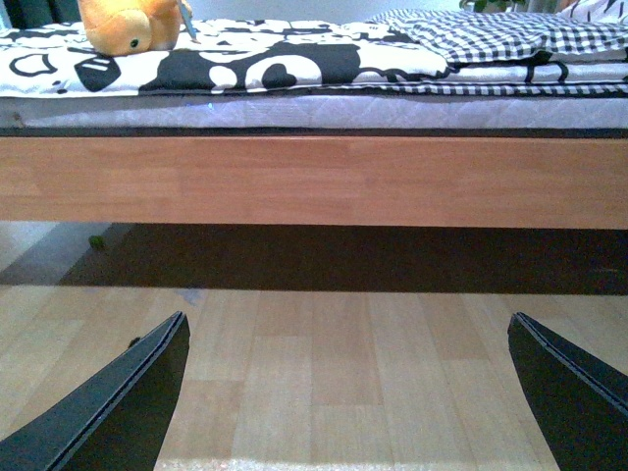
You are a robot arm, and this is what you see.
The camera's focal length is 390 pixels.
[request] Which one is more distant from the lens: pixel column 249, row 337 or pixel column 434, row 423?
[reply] Pixel column 249, row 337
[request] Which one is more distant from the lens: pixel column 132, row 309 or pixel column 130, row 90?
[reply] Pixel column 132, row 309
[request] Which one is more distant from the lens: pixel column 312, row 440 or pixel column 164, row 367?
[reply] Pixel column 312, row 440
